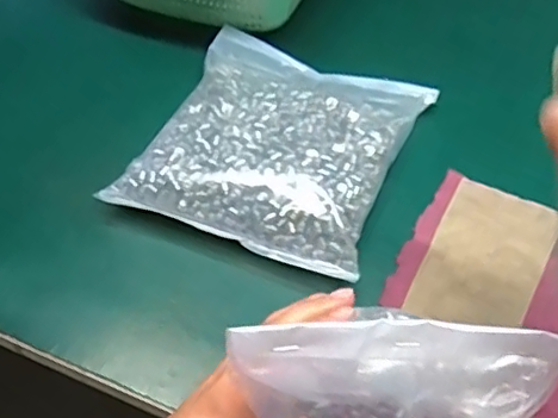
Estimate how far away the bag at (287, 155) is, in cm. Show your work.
Edges: (98, 191), (357, 278)
Physical size ~ 20.6 cm
Size in pixels = sqrt((357 - 98)**2 + (278 - 191)**2) = 273 px
Focal length ~ 670 px
Depth = focal length * physical size / size in pixels = 670 * 20.6 / 273 = 50.6 cm
